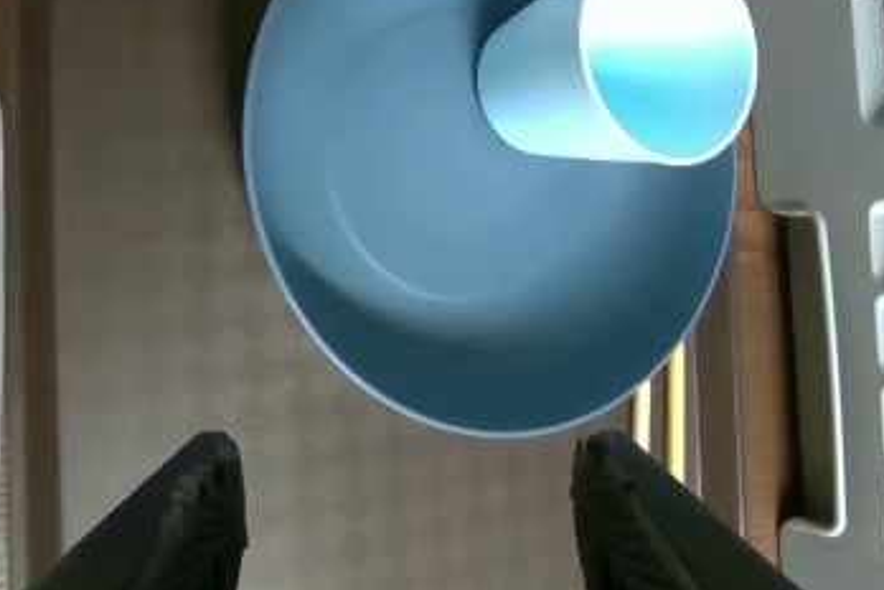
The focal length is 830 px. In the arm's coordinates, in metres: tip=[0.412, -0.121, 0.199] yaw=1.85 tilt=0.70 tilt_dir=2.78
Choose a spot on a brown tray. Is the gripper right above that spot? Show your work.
Brown tray: pixel (410, 520)
Spot straight below the gripper: (132, 328)
Error right in the image ≈ 0.104 m
Error up in the image ≈ -0.076 m
Image right, in the arm's axes = (cos(yaw), sin(yaw)) = (cos(1.85), sin(1.85)) = (-0.276, 0.961)
Image up, in the arm's axes = (-sin(yaw), cos(yaw)) = (-0.961, -0.276)
Move = error right × image right + error up × image up = 0.104 × (-0.276, 0.961) + (-0.076) × (-0.961, -0.276) = (0.044, 0.121) m
Target = tip + move = (0.412, -0.121) + (0.044, 0.121) = (0.456, 0.000) m
Length of the move = √(0.044² + 0.121²) = 0.129 m
Lined up (within 0.02 m)? 0.129 ≥ 0.02, so no
